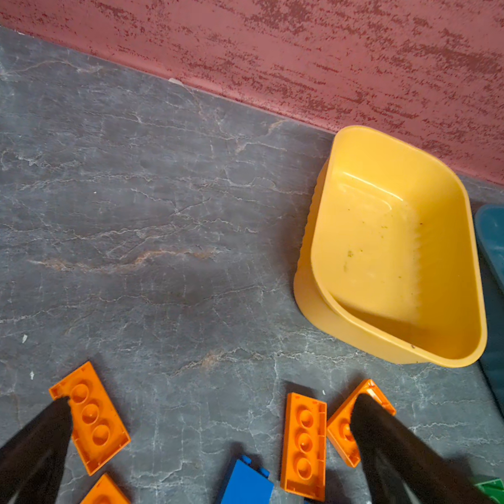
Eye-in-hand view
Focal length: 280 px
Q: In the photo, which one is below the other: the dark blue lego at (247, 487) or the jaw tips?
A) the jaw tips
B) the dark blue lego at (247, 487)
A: B) the dark blue lego at (247, 487)
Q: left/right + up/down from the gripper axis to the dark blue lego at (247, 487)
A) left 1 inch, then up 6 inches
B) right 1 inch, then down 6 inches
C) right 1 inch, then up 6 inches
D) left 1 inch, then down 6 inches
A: B) right 1 inch, then down 6 inches
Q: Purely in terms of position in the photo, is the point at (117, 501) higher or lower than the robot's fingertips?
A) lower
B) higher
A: A) lower
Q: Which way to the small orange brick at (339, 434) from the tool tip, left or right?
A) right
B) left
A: A) right
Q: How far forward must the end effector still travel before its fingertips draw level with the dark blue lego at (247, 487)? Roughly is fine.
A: 2 inches
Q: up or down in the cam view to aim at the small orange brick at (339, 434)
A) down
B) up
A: A) down
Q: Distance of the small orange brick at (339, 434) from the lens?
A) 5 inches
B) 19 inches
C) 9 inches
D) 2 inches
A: C) 9 inches
